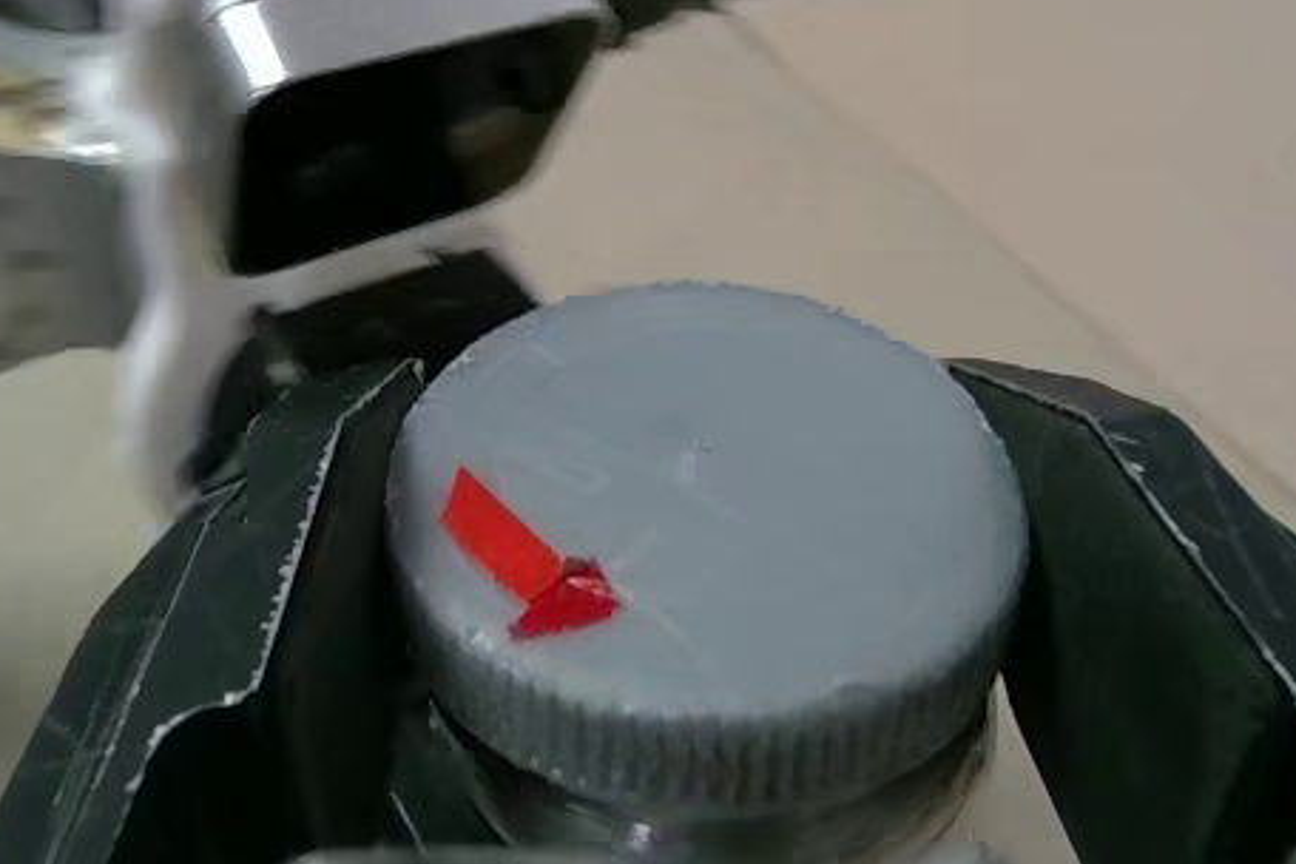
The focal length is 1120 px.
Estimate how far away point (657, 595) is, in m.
0.074
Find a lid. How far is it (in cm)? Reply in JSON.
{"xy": [703, 535], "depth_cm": 7.8}
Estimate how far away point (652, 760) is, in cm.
6.9
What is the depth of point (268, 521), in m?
0.070
